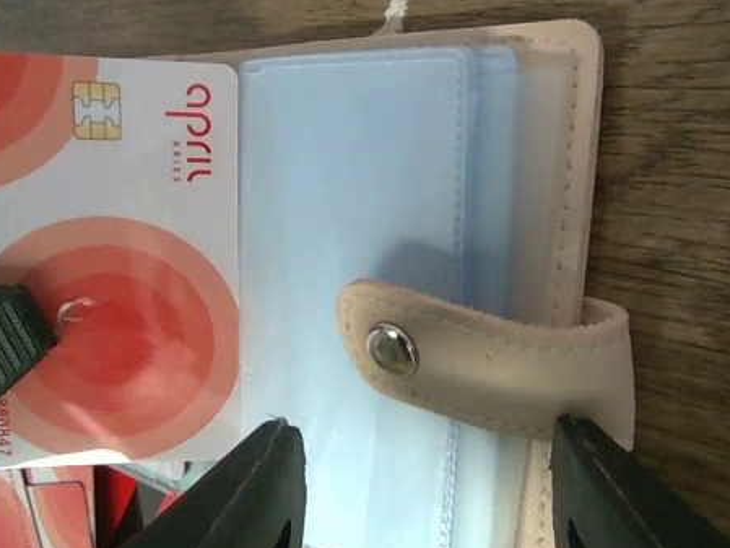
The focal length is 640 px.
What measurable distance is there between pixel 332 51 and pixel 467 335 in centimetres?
5.9

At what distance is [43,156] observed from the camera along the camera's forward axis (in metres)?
0.122

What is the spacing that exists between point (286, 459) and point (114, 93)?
0.247ft

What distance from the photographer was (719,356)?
84mm

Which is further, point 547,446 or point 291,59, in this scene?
point 291,59

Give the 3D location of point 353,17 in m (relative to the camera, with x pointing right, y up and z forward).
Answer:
(-0.002, 0.049, 0.119)

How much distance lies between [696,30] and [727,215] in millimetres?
26

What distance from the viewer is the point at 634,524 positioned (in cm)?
6.5

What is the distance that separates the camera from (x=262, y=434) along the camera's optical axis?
0.090m

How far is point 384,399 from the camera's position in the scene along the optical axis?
0.112m

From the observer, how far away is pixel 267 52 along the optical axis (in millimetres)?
128

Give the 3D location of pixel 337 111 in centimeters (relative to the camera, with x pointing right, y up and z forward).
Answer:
(-0.5, 2.9, 11.1)

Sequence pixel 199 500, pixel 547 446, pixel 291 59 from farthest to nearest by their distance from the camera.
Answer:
pixel 291 59 → pixel 547 446 → pixel 199 500

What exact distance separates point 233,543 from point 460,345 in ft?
0.131

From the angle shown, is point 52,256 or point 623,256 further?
point 52,256

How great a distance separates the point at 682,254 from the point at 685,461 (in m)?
0.030

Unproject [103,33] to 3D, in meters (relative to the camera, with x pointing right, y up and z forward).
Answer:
(-0.072, 0.067, 0.177)

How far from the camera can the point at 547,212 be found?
9.1cm

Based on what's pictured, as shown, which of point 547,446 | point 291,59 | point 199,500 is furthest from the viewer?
point 291,59

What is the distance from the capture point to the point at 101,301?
0.132 m

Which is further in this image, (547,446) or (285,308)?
(285,308)

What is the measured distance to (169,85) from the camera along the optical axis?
12.2 cm

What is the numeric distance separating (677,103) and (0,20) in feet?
0.728
